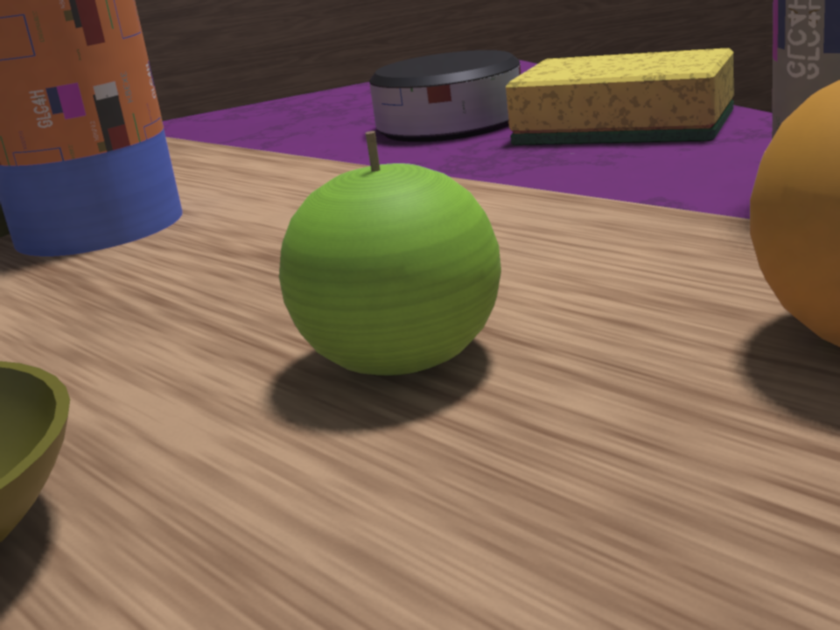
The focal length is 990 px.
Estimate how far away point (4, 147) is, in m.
0.408
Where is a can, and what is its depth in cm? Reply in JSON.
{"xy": [444, 95], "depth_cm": 51.8}
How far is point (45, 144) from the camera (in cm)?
40.3
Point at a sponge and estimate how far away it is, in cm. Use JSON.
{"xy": [622, 99], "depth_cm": 46.9}
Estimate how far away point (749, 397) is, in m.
0.237
